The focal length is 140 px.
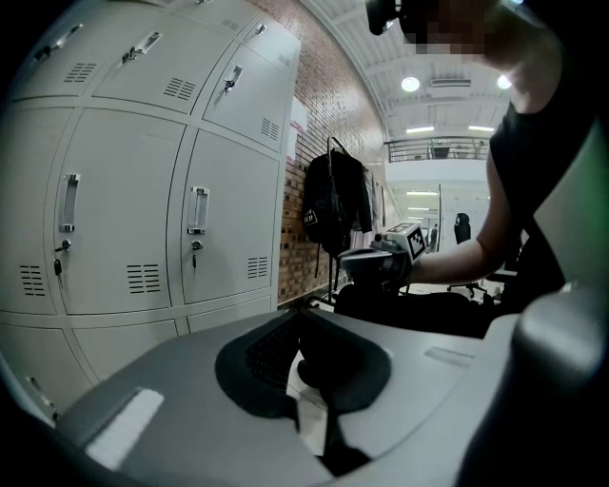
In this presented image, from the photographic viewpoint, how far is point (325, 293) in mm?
1645

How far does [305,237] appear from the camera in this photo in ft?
4.180

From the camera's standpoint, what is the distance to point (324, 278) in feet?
5.472

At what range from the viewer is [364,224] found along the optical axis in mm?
998
